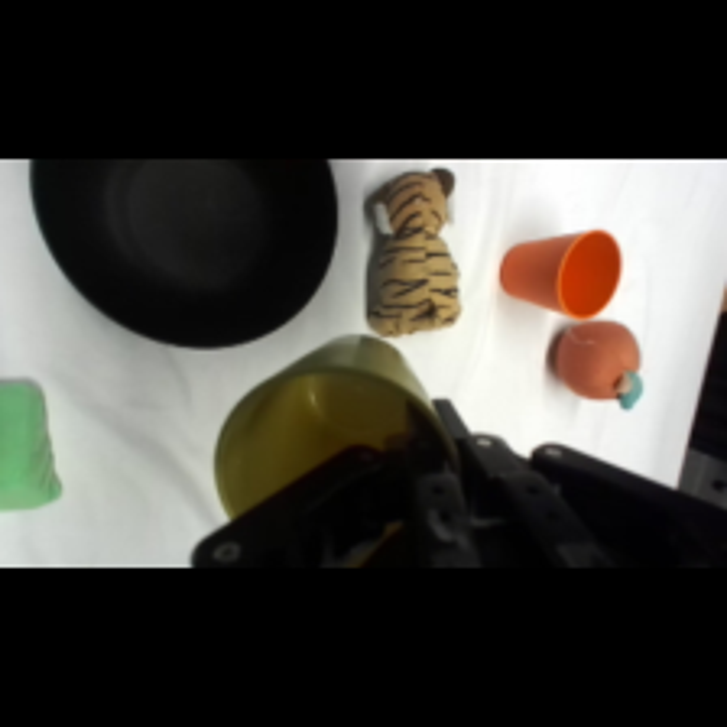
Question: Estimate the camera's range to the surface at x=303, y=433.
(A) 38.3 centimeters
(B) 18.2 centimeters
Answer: B

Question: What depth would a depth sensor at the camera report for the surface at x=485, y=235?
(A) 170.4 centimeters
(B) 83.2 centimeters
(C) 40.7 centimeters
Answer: C

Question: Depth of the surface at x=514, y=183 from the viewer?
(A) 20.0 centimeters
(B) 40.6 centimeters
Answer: B

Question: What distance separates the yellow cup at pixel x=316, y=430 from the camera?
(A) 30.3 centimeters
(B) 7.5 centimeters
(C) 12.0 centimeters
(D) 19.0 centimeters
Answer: D

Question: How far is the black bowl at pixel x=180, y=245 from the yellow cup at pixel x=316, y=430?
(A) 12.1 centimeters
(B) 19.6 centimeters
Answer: B

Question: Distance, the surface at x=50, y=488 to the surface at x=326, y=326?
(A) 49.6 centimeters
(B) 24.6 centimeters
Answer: B

